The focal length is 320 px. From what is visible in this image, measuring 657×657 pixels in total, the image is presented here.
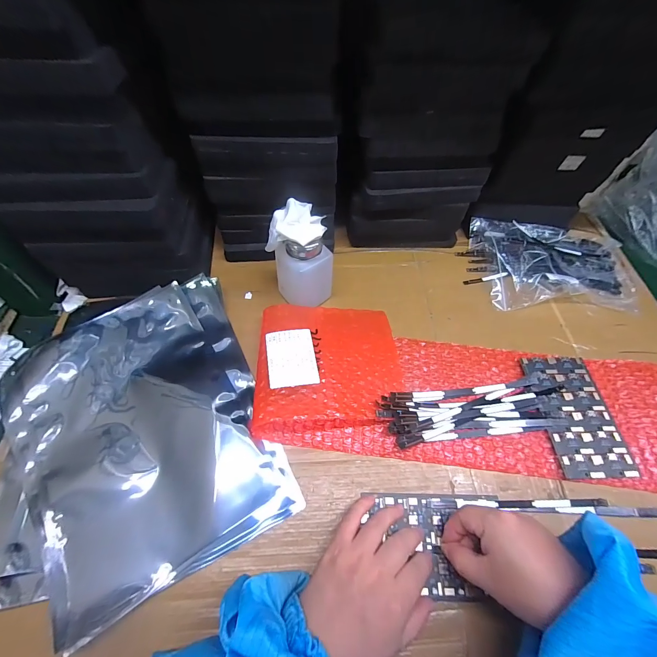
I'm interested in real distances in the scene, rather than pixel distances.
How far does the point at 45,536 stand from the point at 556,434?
0.49 metres

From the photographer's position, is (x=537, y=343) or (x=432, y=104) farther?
(x=537, y=343)

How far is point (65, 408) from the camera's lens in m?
0.33

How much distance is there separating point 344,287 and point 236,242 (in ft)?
0.53

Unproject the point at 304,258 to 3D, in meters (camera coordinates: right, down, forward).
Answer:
(-0.026, -0.077, 0.353)

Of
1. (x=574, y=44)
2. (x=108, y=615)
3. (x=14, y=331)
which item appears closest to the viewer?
(x=108, y=615)

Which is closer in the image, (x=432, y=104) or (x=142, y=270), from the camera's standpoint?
(x=432, y=104)

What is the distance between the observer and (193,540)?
0.892 ft

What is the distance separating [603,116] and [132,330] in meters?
0.60

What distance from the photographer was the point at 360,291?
1.459 ft

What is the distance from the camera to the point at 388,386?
1.151 feet

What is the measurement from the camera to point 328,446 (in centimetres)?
32.9

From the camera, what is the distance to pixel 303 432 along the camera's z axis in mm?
334

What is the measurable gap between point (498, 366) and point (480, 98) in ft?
0.94

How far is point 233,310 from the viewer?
1.331ft

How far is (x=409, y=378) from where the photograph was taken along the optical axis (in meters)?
0.37

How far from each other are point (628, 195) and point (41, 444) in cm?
80.4

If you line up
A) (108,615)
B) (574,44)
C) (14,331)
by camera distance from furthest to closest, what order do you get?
(14,331), (574,44), (108,615)

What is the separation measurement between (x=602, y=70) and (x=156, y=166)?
0.46 m

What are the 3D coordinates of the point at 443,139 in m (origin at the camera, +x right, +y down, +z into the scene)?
(0.124, -0.204, 0.346)

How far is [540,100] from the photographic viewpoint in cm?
34.3

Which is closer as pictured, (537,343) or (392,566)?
(392,566)

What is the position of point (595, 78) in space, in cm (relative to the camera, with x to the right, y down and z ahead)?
(27.5, -25.8, 33.0)
